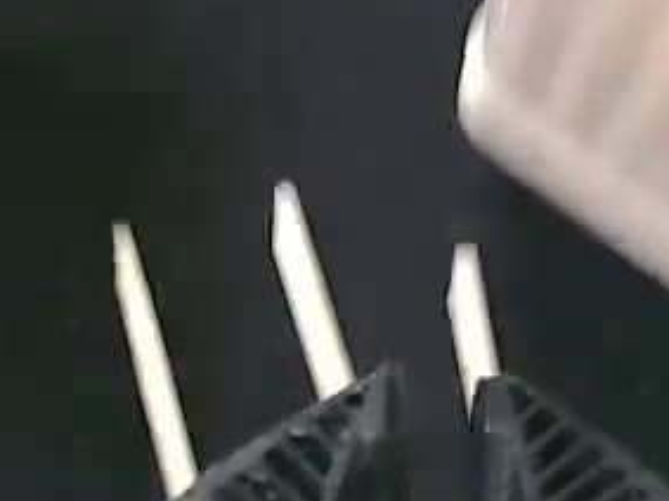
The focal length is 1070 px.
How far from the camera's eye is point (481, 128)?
270mm

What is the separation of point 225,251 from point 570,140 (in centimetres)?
8.9

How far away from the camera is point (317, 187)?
27.1 centimetres

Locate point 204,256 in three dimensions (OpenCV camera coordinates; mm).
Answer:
(-32, 1, 270)

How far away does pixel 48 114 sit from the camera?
0.28 m

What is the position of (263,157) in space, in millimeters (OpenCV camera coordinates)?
(-18, -24, 274)

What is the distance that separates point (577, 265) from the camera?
263 mm

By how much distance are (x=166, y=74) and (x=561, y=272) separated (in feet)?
0.37

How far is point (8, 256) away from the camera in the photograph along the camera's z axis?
27.4cm

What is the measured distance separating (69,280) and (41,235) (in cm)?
1.3

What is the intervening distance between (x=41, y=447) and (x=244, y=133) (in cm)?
8.9

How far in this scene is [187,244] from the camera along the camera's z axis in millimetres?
271

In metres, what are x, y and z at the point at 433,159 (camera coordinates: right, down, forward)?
(0.025, -0.023, 0.271)

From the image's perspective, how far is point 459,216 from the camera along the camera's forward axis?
0.27m

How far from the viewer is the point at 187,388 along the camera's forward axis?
26.4 centimetres

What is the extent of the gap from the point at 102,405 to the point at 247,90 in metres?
0.09

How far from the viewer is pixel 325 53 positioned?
278 millimetres

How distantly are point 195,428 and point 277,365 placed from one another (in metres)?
0.02
